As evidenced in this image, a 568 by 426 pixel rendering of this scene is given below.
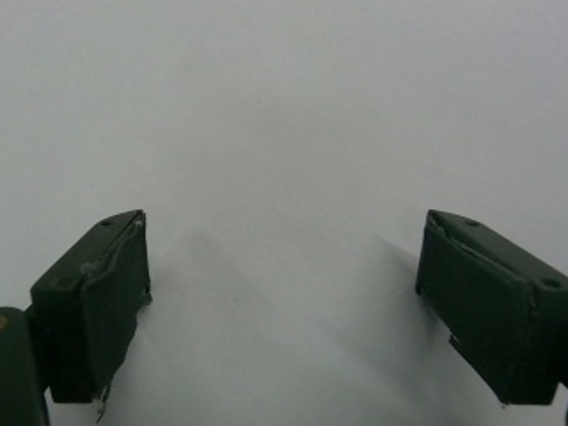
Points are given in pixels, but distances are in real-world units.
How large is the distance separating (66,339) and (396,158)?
0.351ft

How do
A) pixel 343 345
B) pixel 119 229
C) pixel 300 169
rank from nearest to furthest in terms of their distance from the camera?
pixel 119 229, pixel 343 345, pixel 300 169

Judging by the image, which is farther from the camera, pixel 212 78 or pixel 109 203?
pixel 212 78

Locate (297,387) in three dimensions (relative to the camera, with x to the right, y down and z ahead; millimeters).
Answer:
(3, 42, 94)

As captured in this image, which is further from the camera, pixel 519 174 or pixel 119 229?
pixel 519 174

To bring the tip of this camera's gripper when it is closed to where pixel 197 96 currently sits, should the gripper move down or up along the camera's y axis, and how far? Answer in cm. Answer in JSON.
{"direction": "up", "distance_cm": 4.8}

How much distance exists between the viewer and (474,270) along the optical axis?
0.072 m

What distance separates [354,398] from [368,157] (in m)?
0.072

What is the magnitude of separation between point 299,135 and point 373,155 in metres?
0.025

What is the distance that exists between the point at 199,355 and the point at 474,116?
122mm

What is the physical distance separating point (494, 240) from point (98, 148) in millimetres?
115

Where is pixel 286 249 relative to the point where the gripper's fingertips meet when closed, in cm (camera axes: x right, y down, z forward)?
(0.1, 0.4, -0.2)

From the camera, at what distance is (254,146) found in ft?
0.416

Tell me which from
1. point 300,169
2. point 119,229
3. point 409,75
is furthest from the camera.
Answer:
point 409,75

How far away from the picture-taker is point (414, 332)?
0.336ft

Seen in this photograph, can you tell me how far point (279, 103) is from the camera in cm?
13.7

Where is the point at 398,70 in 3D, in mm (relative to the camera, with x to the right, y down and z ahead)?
(43, -54, 149)

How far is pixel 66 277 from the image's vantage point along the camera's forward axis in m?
0.058

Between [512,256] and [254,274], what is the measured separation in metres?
0.060

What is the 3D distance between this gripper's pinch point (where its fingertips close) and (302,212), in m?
0.010

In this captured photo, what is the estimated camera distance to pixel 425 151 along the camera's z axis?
132mm

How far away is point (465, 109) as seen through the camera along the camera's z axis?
143mm

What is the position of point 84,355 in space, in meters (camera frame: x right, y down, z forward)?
(-0.032, 0.023, 0.058)

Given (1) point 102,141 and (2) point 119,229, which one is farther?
(1) point 102,141

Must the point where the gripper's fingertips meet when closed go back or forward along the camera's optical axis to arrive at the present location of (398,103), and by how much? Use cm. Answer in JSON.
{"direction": "forward", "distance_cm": 2.8}

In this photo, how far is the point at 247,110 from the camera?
134mm

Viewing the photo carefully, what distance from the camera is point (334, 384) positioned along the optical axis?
3.74 inches
